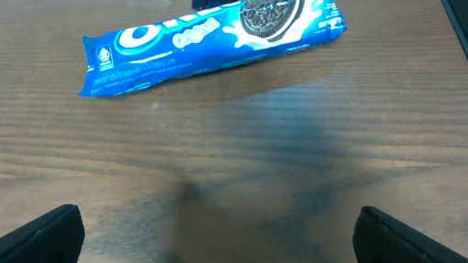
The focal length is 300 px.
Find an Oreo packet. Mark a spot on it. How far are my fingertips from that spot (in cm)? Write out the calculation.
Where the fingertips would meet: pixel (212, 221), depth ≈ 9.5 cm
Oreo packet: pixel (243, 32), depth ≈ 19.3 cm
Ahead = object depth - fingertip depth = 19.3 - 9.5 = 9.8 cm
Right of the fingertips ≈ 1.9 cm
Down from the fingertips ≈ -8.8 cm
Straight-line distance = √(ahead² + right² + down²) = √(9.8² + 1.9² + (-8.8)²) = 13.3 cm
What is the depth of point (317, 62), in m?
0.22
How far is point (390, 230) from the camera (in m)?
0.08
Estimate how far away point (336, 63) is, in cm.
22.1
